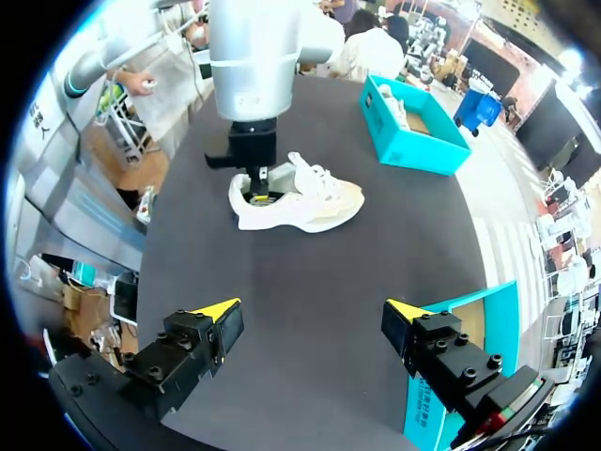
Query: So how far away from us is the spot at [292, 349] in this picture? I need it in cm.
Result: 33.7 cm.
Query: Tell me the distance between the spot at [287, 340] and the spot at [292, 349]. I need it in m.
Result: 0.022 m.
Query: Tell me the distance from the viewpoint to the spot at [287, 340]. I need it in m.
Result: 0.343 m.
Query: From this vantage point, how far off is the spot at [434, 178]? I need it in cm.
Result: 55.1 cm.
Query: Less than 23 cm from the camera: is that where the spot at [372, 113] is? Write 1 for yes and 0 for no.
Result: 0
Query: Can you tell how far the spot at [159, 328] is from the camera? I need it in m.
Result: 0.306 m.
